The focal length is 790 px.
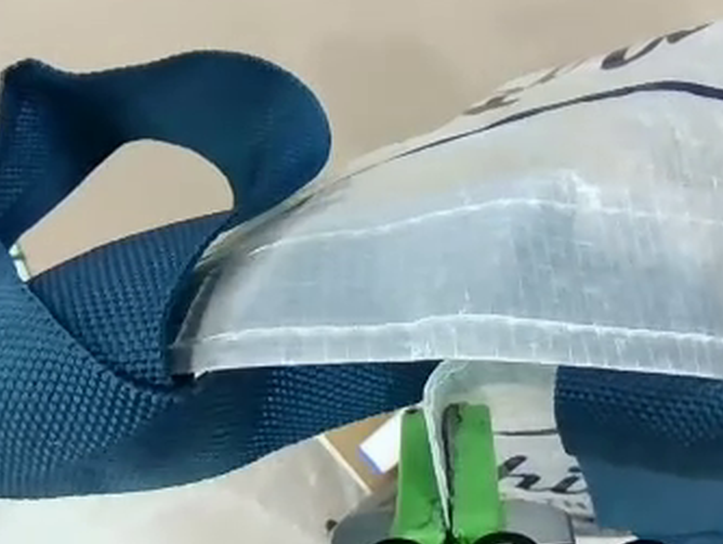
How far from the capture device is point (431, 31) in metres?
0.38

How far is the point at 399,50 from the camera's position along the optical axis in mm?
387

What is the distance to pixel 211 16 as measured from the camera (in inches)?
16.40

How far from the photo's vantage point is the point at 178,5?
42.2 cm

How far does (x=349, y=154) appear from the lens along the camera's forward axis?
15.62 inches

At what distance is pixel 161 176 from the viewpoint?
0.43 metres

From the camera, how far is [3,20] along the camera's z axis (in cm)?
46.0

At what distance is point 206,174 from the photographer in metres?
0.42

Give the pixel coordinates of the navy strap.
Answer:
(98, 319)

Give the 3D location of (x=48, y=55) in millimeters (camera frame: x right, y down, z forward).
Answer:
(-197, -131, 451)
